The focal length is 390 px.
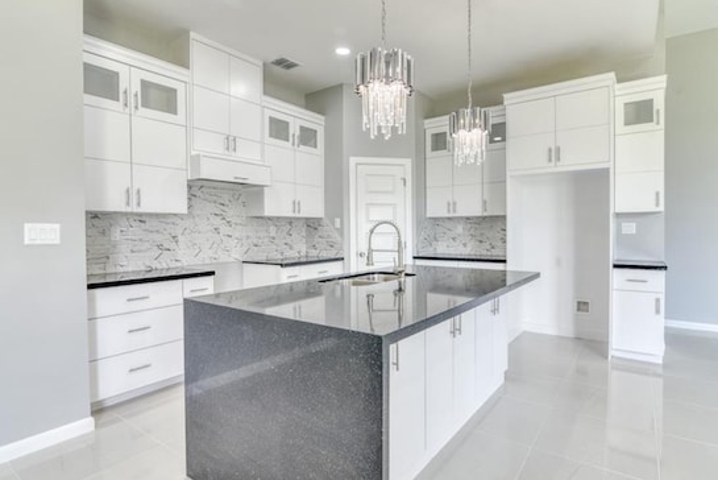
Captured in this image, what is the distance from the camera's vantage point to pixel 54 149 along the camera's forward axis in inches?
89.7

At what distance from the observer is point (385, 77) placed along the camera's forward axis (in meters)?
2.02

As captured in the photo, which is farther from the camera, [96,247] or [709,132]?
[709,132]

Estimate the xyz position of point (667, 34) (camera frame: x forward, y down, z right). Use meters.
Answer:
(4.34, -2.34, 3.52)

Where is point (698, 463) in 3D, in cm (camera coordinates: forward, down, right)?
(194, 113, 172)

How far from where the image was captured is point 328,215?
4.71m

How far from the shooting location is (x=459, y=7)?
2947 millimetres

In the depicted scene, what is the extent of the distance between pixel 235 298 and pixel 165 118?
208 centimetres

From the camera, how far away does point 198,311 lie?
1816 millimetres

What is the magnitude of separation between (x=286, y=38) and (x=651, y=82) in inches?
131

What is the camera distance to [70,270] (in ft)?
7.71

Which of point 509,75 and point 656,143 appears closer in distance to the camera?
point 656,143

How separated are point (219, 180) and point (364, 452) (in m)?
2.74

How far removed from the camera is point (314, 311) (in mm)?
1533

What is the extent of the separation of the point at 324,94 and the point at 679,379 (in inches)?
174

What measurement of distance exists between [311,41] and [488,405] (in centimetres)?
330

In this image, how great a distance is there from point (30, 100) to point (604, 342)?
506 centimetres

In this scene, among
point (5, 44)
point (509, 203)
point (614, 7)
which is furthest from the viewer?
point (509, 203)

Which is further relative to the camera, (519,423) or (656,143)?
(656,143)

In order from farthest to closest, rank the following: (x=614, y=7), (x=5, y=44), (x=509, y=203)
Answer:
(x=509, y=203) > (x=614, y=7) > (x=5, y=44)

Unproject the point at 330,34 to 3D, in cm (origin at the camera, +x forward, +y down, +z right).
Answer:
(338, -178, -25)

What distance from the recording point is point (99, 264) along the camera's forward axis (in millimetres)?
3100

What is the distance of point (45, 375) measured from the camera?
2264mm
